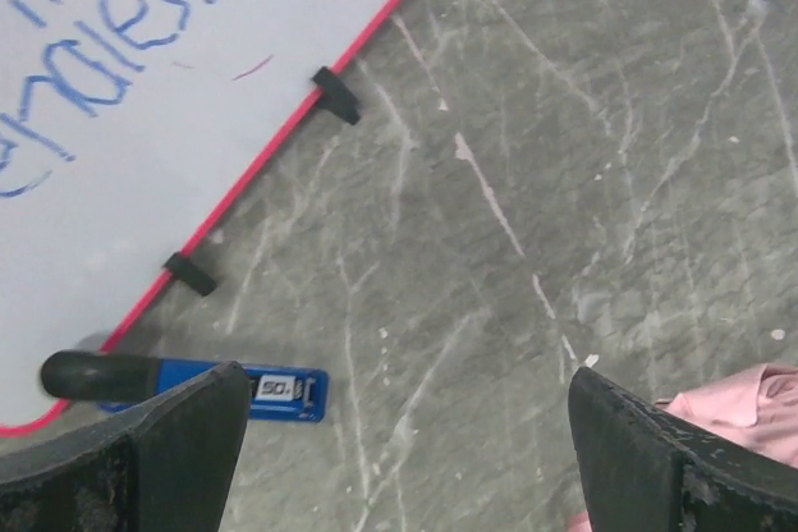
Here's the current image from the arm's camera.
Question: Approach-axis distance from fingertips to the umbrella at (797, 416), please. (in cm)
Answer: 4.4 centimeters

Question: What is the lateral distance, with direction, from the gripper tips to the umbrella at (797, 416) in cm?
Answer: 17.8 centimeters right

